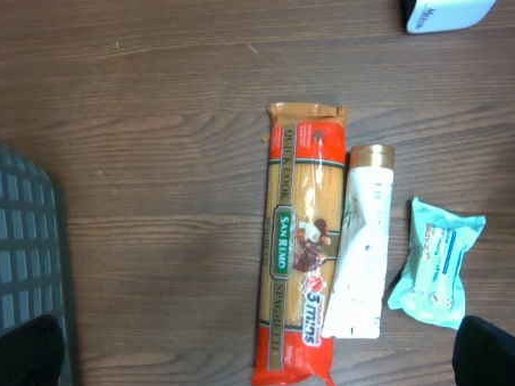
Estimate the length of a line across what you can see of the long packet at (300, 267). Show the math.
Real span ≈ 30.9 cm
Endpoints: (293, 382), (311, 104)
Span in pixels = √((311 − 293)² + (382 − 104)²) = 279 px
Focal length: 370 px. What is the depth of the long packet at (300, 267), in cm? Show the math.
Distance = focal length × real span / span in pixels = 370 × 30.9 / 279 = 41.0 cm
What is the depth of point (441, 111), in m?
0.439
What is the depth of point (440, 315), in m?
0.394
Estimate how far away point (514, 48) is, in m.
0.441
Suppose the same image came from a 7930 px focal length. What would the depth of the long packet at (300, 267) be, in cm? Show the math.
Distance = focal length × real span / span in pixels = 7930 × 30.9 / 279 = 878.3 cm
